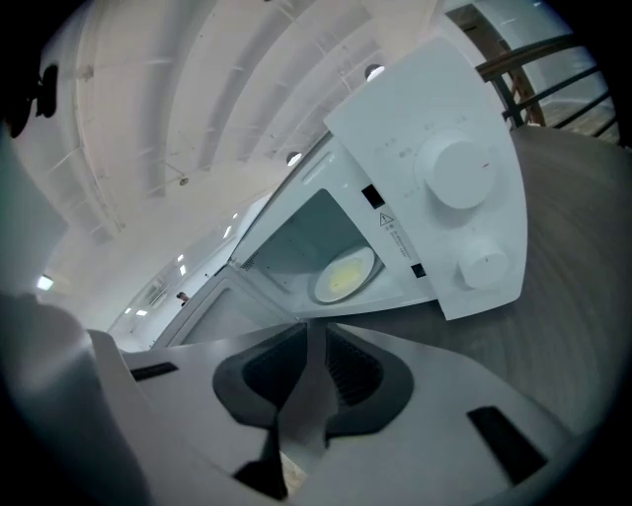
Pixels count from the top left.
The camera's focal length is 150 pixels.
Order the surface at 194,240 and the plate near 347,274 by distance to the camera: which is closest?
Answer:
Should be the plate near 347,274.
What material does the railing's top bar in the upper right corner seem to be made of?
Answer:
Wood, by the look of it
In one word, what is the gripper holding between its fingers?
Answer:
Nothing
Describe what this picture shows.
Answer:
A wrist-camera view shows a gripper in front of an open white microwave with a dish inside, on a grey surface in a room with a white ceiling.
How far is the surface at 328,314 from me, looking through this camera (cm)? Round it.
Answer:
That's 32 cm.
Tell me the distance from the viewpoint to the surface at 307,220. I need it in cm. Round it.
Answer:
Its depth is about 50 cm.
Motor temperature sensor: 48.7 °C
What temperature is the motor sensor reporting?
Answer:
48.7 °C
